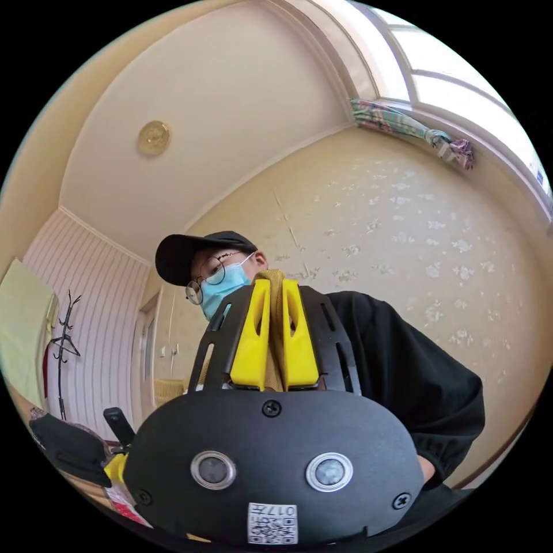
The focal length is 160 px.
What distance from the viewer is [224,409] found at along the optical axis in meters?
0.046

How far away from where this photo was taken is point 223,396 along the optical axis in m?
0.050

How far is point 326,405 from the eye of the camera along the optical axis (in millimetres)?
48

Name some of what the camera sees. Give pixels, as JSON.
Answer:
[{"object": "person", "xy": [403, 368]}]

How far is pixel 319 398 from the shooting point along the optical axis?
0.164 feet

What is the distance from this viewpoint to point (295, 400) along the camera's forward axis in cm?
5.0

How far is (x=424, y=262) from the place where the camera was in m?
0.487

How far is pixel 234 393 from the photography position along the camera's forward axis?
0.051 metres
